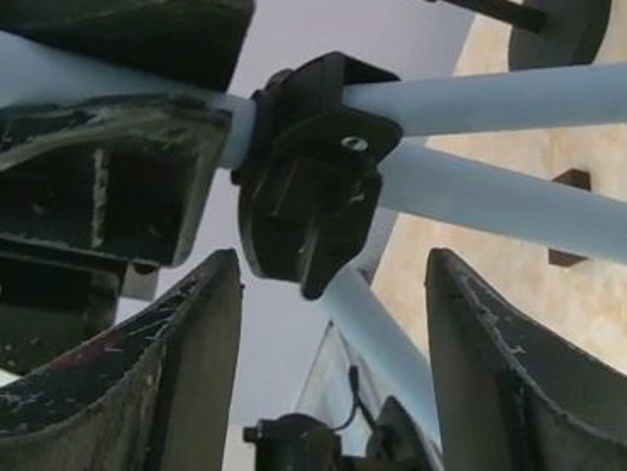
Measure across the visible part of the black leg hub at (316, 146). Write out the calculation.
True size: about 5.7 cm
Endpoints: (273, 278), (347, 56)
Size in the image = sqrt((347 - 273)^2 + (278 - 56)^2) = 234 px
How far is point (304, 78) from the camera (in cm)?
16.4
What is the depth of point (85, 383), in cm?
7.9
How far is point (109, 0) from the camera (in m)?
0.150
